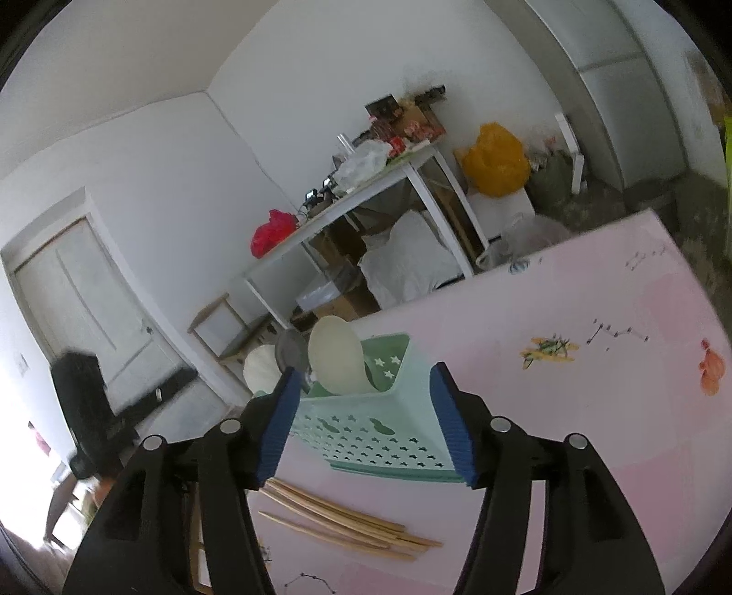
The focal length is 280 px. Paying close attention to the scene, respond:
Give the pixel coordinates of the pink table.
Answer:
(594,412)

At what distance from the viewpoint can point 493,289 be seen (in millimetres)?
415

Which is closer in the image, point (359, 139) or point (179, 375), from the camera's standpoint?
point (179, 375)

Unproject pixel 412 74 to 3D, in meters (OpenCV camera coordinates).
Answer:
(0.332, -1.495, 1.384)

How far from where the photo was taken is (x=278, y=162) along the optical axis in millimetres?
2389

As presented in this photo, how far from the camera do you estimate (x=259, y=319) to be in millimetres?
1769

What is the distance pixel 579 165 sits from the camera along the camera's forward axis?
48.81 inches

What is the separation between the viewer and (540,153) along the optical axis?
4.418ft

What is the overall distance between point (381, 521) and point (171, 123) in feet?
9.887

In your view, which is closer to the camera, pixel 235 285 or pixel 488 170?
pixel 488 170

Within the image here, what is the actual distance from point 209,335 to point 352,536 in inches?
72.60

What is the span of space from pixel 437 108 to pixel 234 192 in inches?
71.33

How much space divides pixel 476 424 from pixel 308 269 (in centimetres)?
249.2

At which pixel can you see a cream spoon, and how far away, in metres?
(336,360), 0.203 metres

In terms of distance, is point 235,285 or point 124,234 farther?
point 235,285

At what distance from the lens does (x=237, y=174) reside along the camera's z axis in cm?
226.5

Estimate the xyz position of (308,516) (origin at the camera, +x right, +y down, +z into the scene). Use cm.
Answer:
(-6.3, 24.9, 25.5)

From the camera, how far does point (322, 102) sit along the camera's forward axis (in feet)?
6.156

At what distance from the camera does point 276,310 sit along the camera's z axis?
1605 millimetres

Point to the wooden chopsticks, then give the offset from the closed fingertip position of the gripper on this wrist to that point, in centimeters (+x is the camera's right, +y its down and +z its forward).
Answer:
(343, 526), offset (-2.0, 19.4, 9.3)
